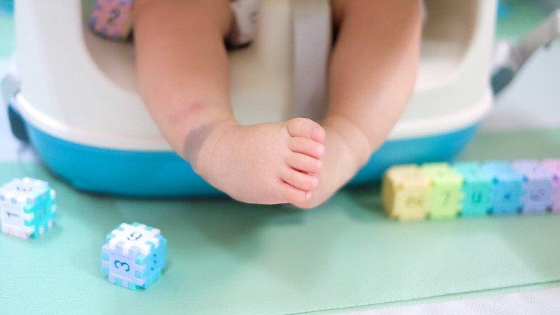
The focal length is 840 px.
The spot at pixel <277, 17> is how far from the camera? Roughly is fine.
about 61 centimetres
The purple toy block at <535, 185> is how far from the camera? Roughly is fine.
about 65 centimetres
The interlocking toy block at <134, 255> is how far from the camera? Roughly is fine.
about 54 centimetres
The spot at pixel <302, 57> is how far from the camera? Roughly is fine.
about 61 centimetres
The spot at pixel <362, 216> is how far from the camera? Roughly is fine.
about 65 centimetres
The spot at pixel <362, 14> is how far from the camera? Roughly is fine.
about 61 centimetres
